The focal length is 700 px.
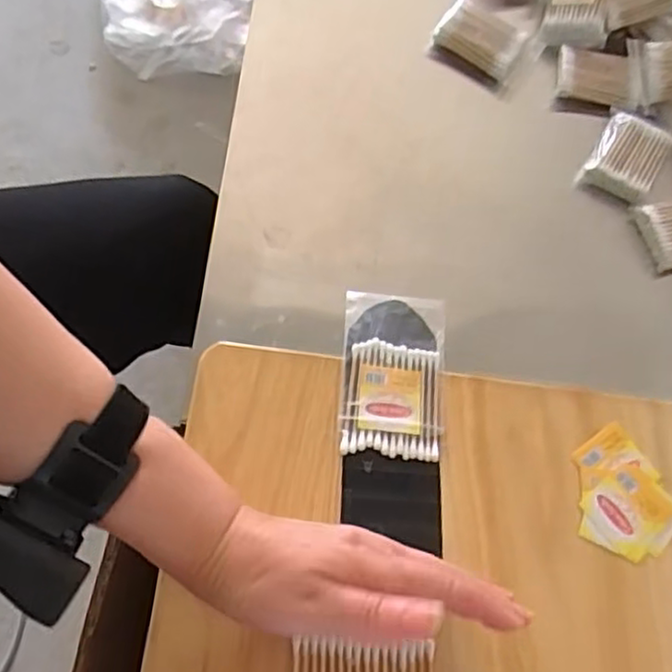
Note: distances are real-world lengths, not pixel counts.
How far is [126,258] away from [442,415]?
30.9cm

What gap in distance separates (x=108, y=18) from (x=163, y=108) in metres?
0.159

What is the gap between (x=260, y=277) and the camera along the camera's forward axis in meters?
0.525

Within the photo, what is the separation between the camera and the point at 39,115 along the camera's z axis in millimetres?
1150

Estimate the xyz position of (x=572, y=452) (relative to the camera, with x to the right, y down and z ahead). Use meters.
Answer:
(0.150, 0.073, 0.442)

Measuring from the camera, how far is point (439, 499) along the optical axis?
0.423 m

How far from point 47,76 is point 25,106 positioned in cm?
6.1

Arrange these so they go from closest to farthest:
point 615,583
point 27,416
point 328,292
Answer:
point 27,416, point 615,583, point 328,292

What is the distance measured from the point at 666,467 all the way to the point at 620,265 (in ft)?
0.637

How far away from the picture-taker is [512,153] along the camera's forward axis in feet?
2.052

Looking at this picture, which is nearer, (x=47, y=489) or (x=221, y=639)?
(x=47, y=489)

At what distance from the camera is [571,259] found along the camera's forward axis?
0.565 meters

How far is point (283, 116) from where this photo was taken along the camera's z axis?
0.600 metres

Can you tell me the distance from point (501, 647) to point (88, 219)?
42.8 cm

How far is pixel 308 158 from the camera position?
0.589 m

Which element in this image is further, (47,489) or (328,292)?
(328,292)

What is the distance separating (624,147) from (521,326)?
194 millimetres

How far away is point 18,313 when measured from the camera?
30.5cm

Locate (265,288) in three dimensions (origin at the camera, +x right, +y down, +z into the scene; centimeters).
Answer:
(-5.3, -3.7, 53.1)

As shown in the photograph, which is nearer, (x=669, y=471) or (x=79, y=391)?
(x=79, y=391)

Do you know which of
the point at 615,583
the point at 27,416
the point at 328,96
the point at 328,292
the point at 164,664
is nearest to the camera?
the point at 27,416

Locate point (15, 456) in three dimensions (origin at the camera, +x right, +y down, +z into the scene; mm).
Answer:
(-137, 51, 300)

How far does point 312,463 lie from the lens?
0.420m
